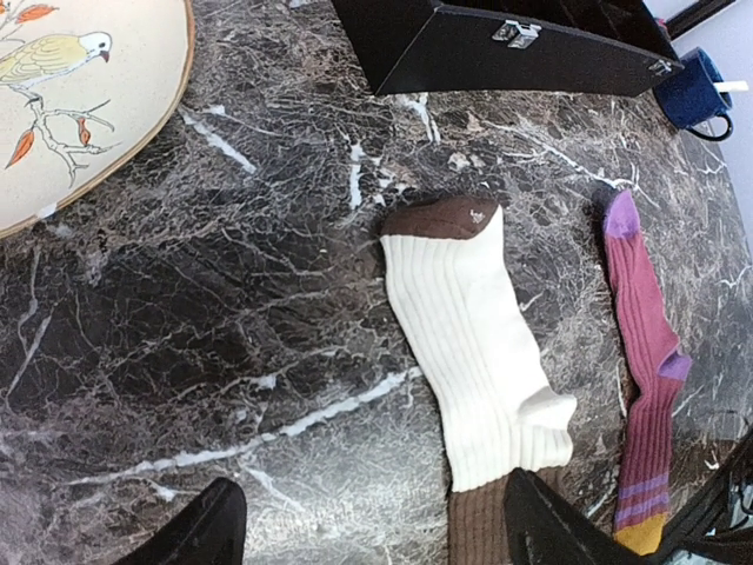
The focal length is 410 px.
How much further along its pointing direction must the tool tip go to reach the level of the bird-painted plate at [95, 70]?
Measured along the approach axis, the fingertips are short of the bird-painted plate by 12.6 cm.
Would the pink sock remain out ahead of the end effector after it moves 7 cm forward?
yes
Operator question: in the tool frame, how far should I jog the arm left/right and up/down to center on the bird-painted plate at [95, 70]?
The in-plane displacement from the gripper axis to the bird-painted plate at [95, 70] amounts to 14.2 cm left and 12.2 cm up.
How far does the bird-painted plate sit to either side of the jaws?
The sideways correction needed to align the end effector with the bird-painted plate is 14.2 cm left.
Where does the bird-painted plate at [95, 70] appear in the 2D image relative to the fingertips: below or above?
In the 2D image, the bird-painted plate at [95, 70] is above the fingertips.
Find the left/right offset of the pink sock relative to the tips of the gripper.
The TCP must translate sideways to align with the pink sock, by 24.8 cm right.
